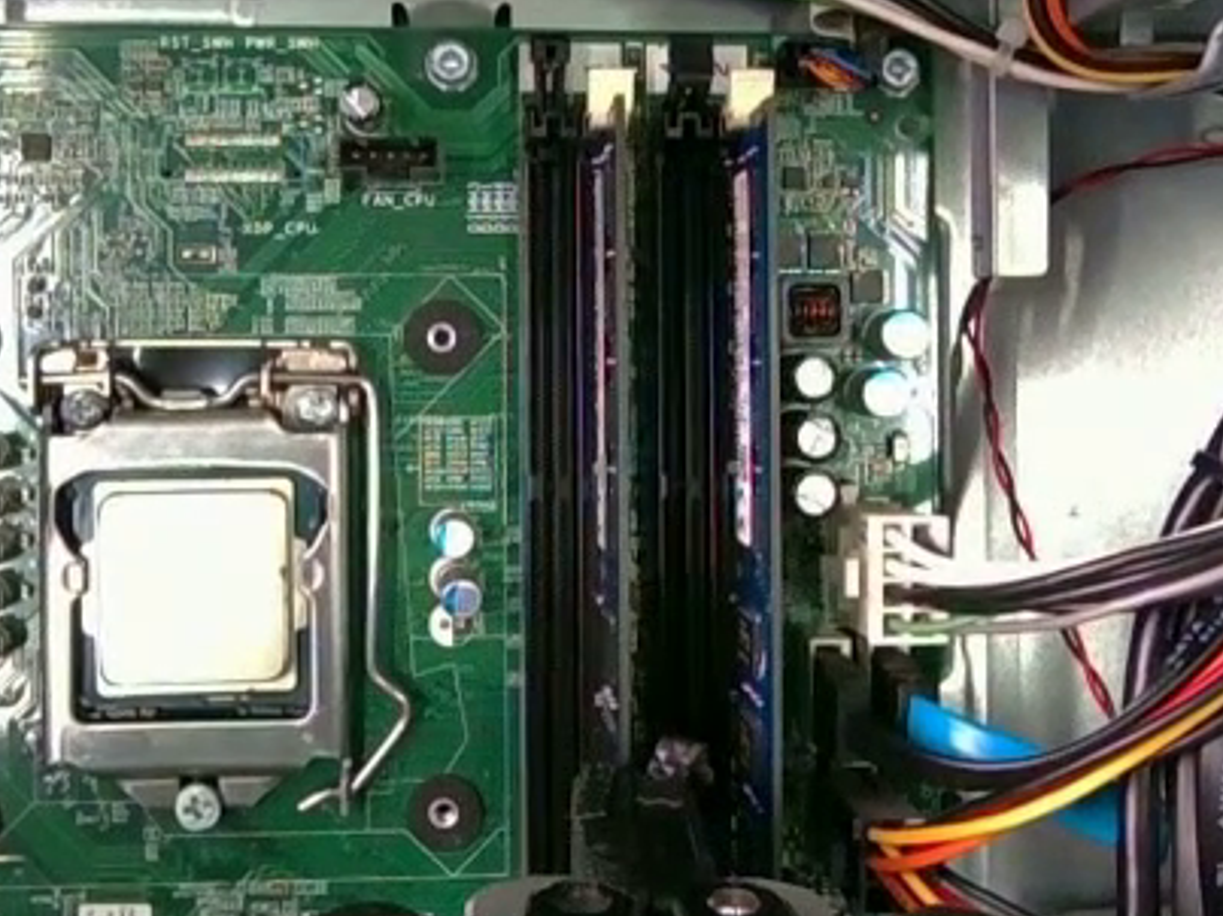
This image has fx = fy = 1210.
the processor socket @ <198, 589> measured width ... 1.2 in
